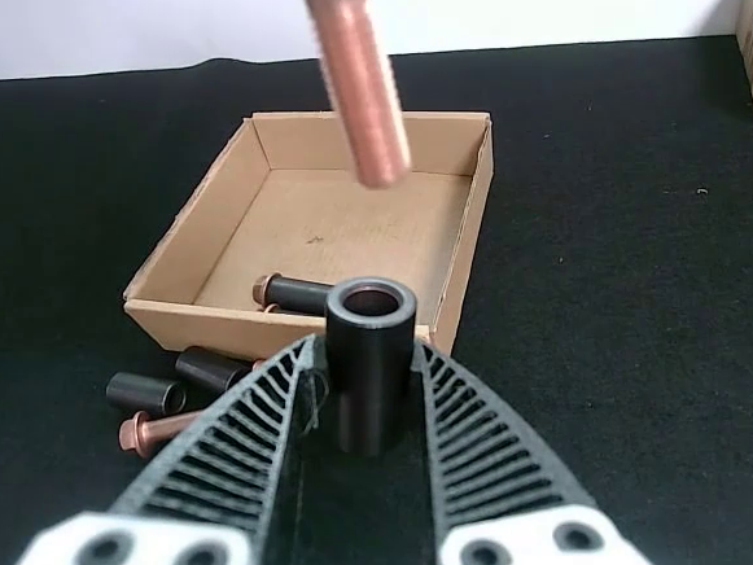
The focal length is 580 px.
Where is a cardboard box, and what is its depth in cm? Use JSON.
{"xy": [278, 206], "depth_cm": 38.1}
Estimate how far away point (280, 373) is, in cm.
11.7
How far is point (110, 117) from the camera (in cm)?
53.0
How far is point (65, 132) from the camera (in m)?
0.526
